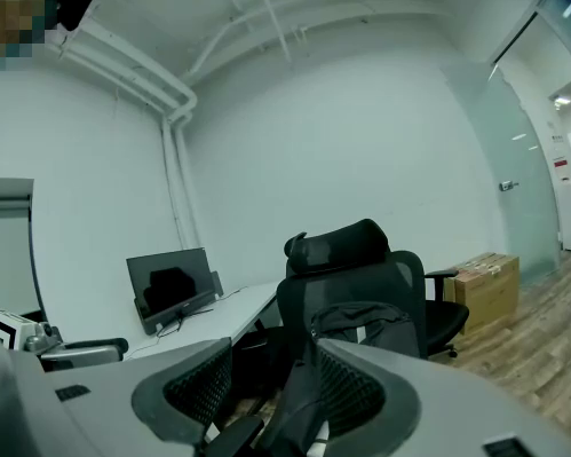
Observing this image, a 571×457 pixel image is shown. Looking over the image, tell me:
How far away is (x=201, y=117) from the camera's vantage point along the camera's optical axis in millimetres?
1949

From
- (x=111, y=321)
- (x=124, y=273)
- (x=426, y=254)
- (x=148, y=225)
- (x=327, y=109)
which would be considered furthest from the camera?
(x=327, y=109)

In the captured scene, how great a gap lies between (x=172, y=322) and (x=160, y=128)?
2.06 m

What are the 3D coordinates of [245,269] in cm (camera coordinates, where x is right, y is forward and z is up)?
(-41.4, 173.3, -42.4)

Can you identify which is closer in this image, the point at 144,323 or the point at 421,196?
the point at 144,323

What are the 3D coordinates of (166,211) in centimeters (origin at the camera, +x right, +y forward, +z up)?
(-108.7, 140.4, 18.9)

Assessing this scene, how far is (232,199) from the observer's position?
5.895 feet

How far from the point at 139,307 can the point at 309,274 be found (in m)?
0.96

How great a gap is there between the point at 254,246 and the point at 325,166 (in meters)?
1.05

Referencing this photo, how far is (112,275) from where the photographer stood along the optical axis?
0.75 meters

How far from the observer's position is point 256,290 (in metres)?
1.47

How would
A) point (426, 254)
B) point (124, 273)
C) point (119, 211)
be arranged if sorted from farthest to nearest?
point (426, 254)
point (119, 211)
point (124, 273)

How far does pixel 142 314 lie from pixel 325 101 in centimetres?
243.1

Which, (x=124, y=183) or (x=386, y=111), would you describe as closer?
(x=124, y=183)

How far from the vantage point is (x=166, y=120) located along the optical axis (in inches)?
63.82

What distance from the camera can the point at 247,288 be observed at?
1643mm

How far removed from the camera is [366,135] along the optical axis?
160.4 cm

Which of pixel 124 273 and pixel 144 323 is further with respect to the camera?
pixel 124 273

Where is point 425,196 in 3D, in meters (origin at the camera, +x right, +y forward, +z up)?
(1.344, 1.475, 0.345)

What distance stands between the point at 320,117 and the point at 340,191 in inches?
32.33

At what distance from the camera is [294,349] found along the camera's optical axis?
1.800 ft

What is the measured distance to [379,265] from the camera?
0.58 metres

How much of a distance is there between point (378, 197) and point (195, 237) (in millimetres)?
1813
